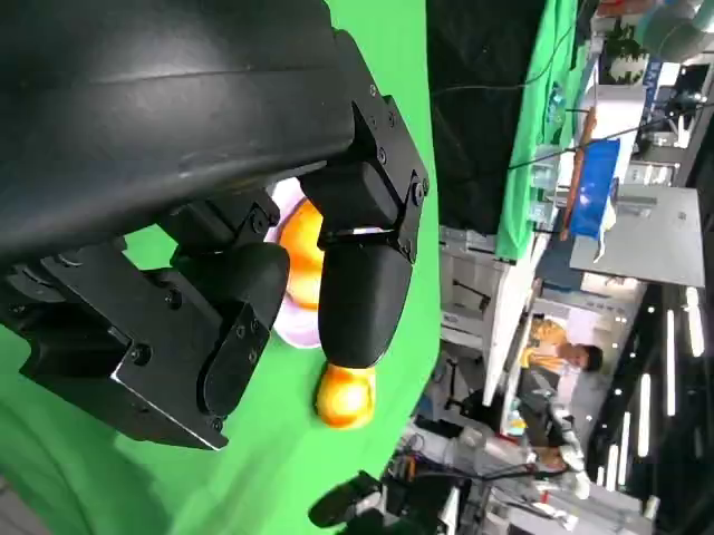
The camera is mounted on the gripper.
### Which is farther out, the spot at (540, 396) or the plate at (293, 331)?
spot at (540, 396)

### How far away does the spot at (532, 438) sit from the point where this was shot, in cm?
278.0

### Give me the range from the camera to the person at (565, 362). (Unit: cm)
278.0

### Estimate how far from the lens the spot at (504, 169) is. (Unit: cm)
99.7

